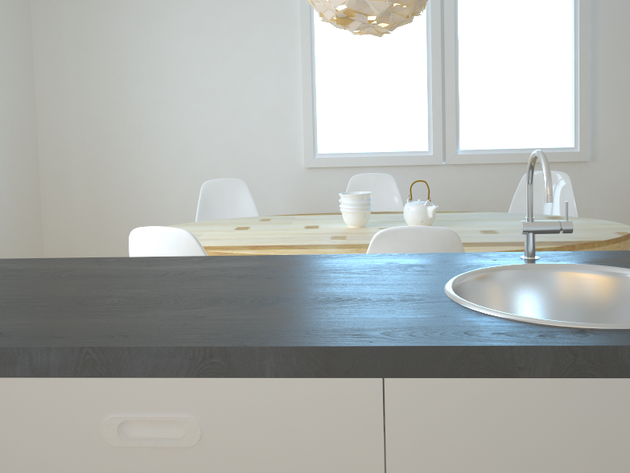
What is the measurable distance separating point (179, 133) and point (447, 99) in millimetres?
1842

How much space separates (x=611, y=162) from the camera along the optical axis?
15.6 feet

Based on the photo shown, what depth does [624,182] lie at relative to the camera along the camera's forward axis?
478cm

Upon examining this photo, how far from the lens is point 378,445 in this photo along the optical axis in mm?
929

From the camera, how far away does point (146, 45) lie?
477 cm

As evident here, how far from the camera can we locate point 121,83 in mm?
4826

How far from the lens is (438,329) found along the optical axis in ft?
3.18

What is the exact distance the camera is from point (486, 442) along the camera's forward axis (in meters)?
0.92

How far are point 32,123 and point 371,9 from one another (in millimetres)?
2968

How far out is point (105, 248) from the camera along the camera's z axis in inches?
198

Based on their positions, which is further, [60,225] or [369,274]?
[60,225]

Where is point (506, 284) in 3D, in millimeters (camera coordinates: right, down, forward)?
(348, 86, 1324)

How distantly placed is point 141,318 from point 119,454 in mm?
194

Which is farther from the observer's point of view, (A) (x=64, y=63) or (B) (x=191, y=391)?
(A) (x=64, y=63)

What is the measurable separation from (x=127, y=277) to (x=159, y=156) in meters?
3.70

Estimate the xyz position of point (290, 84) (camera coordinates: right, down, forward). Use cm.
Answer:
(-16, -104, 477)

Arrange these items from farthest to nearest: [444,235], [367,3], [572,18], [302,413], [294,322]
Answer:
1. [572,18]
2. [367,3]
3. [444,235]
4. [294,322]
5. [302,413]

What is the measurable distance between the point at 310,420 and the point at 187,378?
165mm

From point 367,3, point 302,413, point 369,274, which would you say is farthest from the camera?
point 367,3

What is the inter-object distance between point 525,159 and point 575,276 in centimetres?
358

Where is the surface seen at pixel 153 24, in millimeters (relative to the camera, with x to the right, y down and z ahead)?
(-1111, -1452, 4746)

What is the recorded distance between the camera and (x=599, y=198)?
4.81 meters
